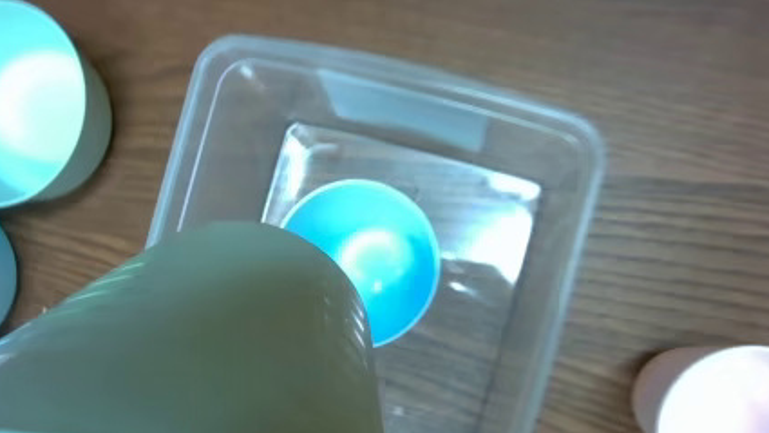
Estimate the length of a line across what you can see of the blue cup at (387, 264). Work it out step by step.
Actual size ~ 7.1 cm
Opposite edges: (327, 185), (424, 312)
Apparent size = sqrt((424 - 327)**2 + (312 - 185)**2) = 160 px
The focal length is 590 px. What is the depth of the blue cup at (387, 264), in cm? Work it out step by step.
Distance = focal length * actual size / apparent size = 590 * 7.1 / 160 = 26.2 cm
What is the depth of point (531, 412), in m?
0.25
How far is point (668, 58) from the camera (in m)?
0.32
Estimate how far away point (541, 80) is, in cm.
33.4
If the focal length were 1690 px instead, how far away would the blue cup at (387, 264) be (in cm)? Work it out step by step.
Distance = focal length * actual size / apparent size = 1690 * 7.1 / 160 = 75.0 cm
